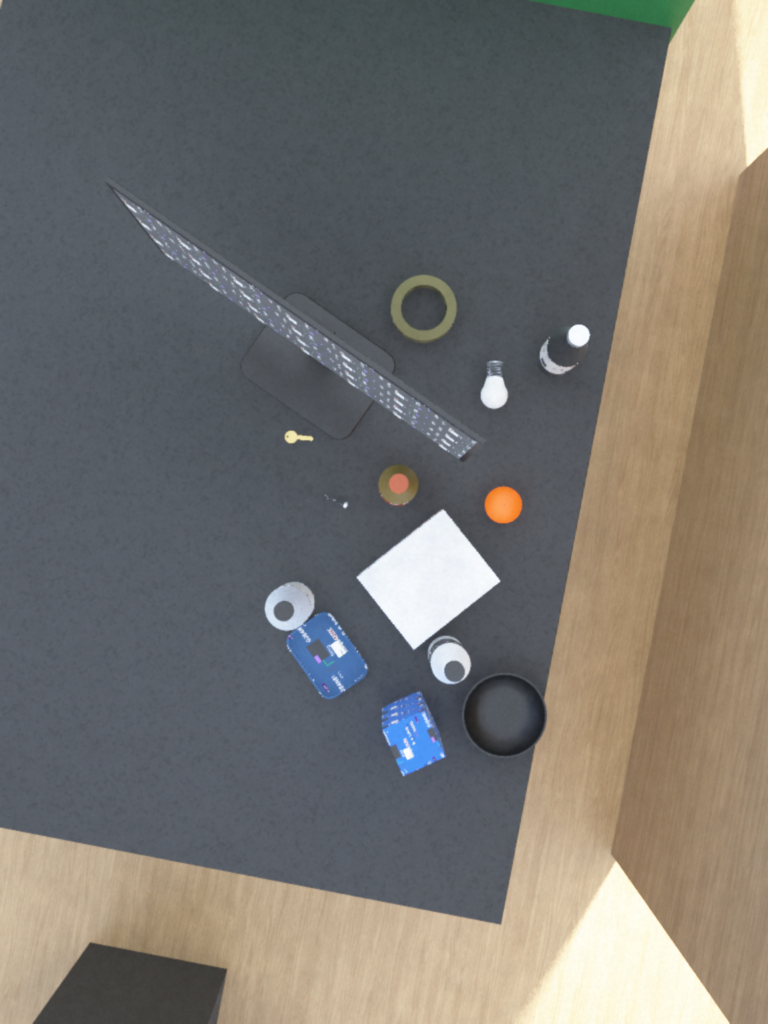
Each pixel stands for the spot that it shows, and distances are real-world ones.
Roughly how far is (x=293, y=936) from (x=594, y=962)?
26.52 inches

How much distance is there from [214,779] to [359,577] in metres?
0.425

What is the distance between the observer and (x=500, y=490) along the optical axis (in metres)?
1.801

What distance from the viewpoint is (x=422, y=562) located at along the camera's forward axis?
69.10 inches

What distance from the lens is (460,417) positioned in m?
1.848

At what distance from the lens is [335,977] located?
2475 mm

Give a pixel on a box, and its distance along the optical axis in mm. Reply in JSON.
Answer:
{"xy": [412, 733], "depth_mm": 1640}

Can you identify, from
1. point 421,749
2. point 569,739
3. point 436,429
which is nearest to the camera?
point 436,429

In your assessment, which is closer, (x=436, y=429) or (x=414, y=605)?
(x=436, y=429)

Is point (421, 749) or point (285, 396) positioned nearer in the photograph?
point (421, 749)

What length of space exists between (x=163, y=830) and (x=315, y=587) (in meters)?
0.474

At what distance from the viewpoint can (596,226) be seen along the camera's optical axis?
185.3 cm

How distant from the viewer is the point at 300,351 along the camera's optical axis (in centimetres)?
183.9

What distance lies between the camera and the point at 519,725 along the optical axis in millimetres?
1836

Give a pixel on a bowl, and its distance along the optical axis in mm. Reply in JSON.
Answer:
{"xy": [504, 715], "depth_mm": 1836}

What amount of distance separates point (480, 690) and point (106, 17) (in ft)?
4.209

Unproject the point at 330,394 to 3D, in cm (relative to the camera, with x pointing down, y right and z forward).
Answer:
(-19.5, -8.9, 183.8)

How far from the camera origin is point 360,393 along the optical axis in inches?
72.37

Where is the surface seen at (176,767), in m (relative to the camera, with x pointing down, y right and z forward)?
(0.423, -0.344, 1.839)
